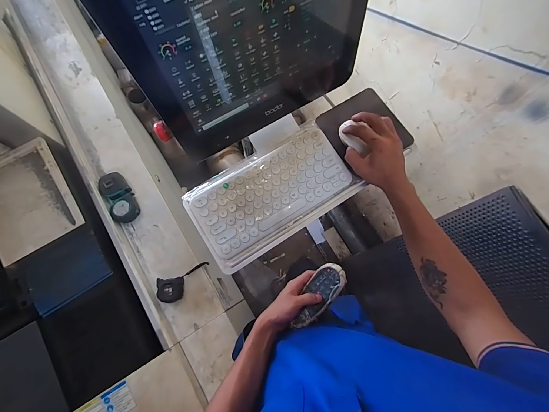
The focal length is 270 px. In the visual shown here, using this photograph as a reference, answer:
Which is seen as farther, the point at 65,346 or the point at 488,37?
the point at 65,346

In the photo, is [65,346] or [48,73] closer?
[65,346]

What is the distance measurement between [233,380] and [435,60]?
84.2 cm

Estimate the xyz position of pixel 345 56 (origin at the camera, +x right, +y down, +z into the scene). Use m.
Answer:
(0.118, -0.249, 0.448)

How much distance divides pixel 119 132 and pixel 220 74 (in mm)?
729

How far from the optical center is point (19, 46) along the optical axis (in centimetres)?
98.4

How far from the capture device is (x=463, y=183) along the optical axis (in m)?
0.80

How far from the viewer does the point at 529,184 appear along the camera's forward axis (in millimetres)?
626

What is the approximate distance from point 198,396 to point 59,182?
2.301 feet

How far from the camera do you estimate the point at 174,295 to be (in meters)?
0.74

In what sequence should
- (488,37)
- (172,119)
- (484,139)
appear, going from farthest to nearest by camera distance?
(484,139)
(488,37)
(172,119)

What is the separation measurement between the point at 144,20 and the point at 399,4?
0.71 m

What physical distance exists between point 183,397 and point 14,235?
2.096 feet

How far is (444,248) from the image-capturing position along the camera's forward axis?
452mm

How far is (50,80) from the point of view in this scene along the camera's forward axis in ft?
3.19

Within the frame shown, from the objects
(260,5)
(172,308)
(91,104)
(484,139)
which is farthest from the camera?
(91,104)

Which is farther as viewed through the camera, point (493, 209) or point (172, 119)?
point (493, 209)

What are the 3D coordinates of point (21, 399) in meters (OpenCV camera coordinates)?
(-0.633, 0.484, 0.676)

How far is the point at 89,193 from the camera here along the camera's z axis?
87.3 centimetres

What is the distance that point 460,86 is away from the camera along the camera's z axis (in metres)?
0.66

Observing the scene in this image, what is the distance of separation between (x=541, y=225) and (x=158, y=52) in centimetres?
84.5

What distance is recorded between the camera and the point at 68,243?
30.79 inches

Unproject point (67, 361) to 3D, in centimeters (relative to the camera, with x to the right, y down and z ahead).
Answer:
(-55.1, 41.5, 71.9)
